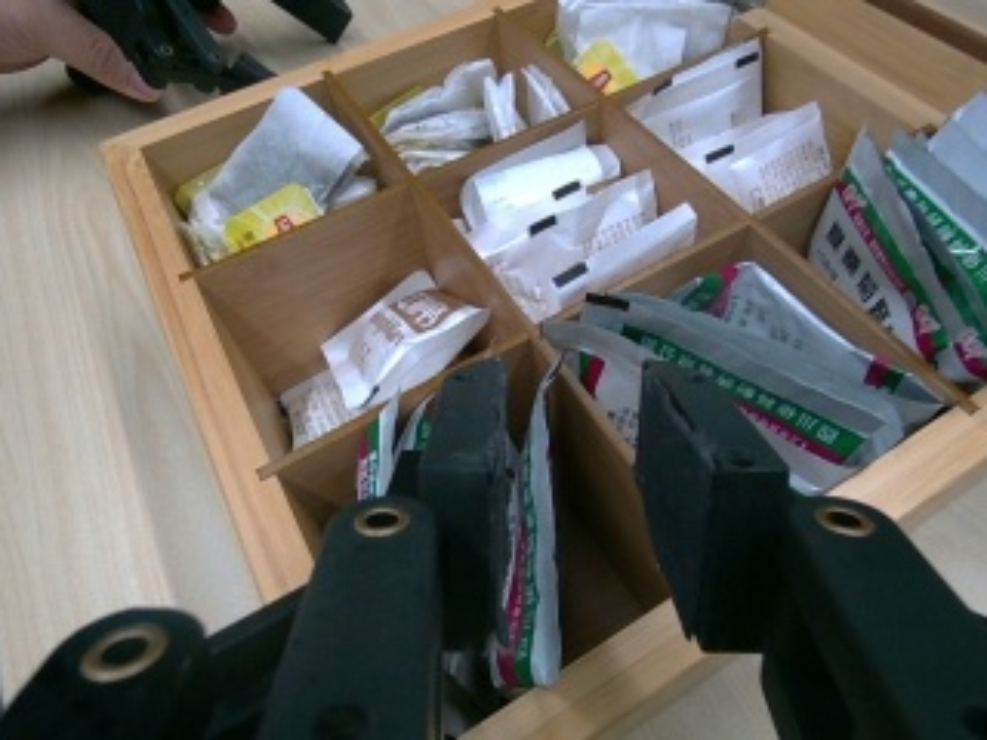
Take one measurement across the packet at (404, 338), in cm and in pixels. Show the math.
Physical size ≈ 4.2 cm
Opposite edges: (341, 389), (455, 299)
Apparent size = √((455 - 341)² + (389 - 299)²) = 145 px
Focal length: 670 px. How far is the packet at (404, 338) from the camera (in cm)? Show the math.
Depth = focal length · physical size / apparent size = 670 · 4.2 / 145 = 19.4 cm
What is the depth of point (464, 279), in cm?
19.6
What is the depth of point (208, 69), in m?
0.302
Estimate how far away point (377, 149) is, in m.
0.216
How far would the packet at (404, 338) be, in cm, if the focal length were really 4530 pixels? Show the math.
Depth = focal length · physical size / apparent size = 4530 · 4.2 / 145 = 131.2 cm
